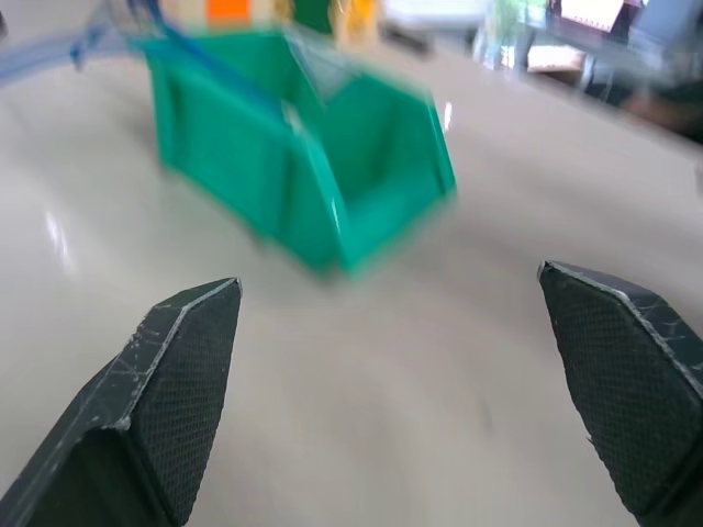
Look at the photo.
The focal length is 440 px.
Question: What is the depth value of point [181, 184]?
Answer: Looks like 10.2 inches.

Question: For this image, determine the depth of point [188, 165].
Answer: About 10.7 inches.

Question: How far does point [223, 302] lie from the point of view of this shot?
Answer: It's 3.6 inches away.

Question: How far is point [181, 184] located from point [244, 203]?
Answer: Estimated: 1.7 inches.

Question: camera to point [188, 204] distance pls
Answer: Close to 9.7 inches.

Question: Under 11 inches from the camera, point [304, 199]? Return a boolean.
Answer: true

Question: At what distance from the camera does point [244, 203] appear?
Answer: I'd estimate 9.8 inches.

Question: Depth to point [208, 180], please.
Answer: About 10.4 inches from the camera.

